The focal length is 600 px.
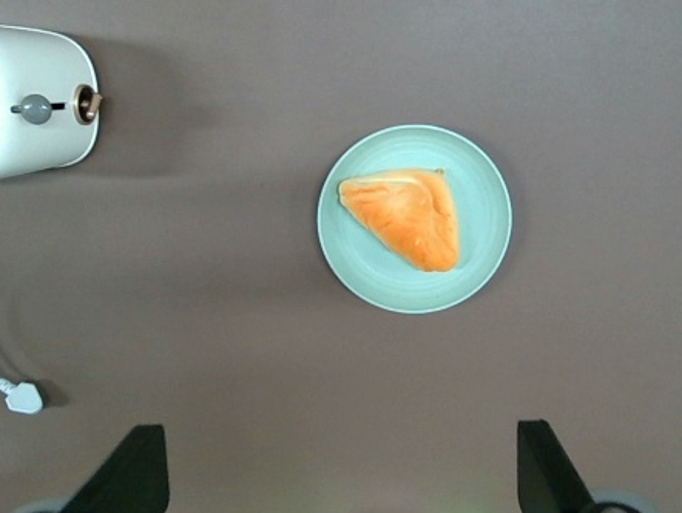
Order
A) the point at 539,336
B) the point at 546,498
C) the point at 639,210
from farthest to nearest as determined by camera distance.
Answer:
the point at 539,336 > the point at 639,210 > the point at 546,498

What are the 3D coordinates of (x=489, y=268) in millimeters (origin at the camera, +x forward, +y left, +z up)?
(622, -158, -12)

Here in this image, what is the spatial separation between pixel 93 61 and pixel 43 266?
0.237 metres

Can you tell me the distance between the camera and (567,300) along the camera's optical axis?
639 millimetres

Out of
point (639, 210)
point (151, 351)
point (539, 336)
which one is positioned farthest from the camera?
point (151, 351)

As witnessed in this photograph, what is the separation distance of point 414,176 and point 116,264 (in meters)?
0.346

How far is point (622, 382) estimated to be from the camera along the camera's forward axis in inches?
25.97

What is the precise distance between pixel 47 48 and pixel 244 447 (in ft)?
1.570

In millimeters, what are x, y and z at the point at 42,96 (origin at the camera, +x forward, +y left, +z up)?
(492, 243, 131)

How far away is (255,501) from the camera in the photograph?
2.460ft

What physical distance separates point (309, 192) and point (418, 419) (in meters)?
0.291

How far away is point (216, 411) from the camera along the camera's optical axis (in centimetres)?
72.0

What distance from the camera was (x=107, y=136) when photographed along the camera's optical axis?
0.641m

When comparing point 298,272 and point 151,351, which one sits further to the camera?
point 151,351

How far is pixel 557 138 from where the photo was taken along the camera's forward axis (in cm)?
59.1

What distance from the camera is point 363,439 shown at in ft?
2.332

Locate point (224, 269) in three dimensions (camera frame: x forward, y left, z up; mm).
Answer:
(669, 127, -13)

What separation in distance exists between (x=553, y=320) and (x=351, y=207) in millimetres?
258

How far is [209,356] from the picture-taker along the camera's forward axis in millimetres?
701

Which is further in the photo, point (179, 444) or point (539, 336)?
point (179, 444)

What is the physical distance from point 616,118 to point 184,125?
448mm

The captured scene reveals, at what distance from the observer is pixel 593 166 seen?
1.954 ft

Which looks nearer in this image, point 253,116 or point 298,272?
point 253,116
